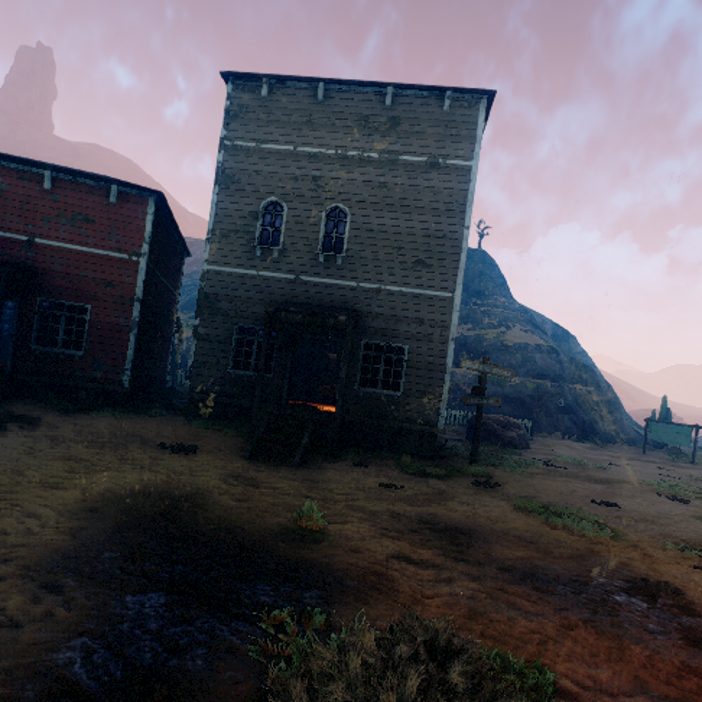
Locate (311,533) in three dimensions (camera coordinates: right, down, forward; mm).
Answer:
(-516, 2421, 6009)

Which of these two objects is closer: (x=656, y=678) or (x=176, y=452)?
(x=656, y=678)

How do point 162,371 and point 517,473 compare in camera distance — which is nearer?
point 517,473

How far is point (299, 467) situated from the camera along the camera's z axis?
10.4 metres

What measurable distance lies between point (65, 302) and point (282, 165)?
25.5 ft

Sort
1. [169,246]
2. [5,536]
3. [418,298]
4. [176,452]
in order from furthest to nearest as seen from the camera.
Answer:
[169,246] > [418,298] > [176,452] > [5,536]

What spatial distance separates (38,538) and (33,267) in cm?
1184

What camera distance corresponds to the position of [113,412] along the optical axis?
1265cm

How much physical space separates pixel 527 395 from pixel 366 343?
20247 mm

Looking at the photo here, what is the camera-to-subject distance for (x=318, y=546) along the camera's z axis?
558 centimetres

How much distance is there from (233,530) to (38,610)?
252 centimetres

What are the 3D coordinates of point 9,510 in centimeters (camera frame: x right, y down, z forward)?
(-403, 189, 546)

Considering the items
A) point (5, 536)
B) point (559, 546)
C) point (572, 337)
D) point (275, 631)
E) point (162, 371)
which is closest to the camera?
point (275, 631)

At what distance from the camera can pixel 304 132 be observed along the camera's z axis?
14.8 m

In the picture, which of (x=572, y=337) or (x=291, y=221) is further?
(x=572, y=337)

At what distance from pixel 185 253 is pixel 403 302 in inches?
511

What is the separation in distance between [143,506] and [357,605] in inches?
141

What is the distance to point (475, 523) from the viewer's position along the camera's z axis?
7.62 m

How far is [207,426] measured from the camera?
41.8 feet

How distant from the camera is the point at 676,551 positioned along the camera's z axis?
763 centimetres

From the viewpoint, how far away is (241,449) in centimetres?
1144

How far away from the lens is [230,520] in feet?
20.2

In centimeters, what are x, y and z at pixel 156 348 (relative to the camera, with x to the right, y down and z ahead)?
(-747, -6, 1804)
